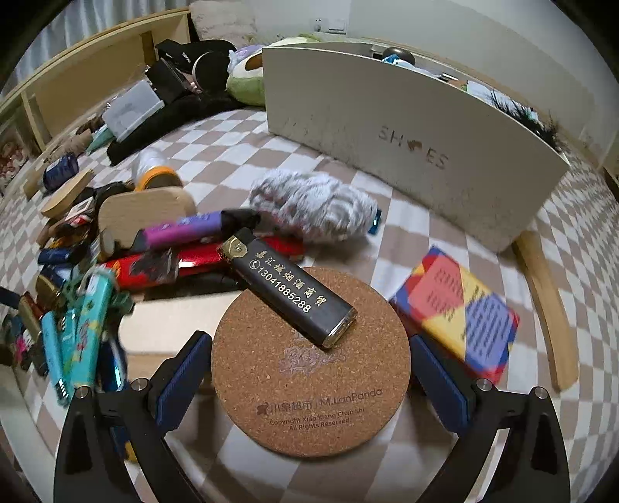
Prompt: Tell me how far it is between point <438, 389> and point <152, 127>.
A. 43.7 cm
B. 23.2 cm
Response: A

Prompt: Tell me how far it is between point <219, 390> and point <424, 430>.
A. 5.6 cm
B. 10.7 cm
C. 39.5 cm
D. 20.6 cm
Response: B

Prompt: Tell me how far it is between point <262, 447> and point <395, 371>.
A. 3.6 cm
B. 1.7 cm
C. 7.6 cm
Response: C

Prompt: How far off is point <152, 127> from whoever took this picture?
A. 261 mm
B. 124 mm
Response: A

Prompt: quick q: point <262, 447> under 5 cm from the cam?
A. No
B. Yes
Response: A

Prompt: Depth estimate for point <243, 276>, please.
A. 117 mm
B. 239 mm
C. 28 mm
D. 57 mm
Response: A

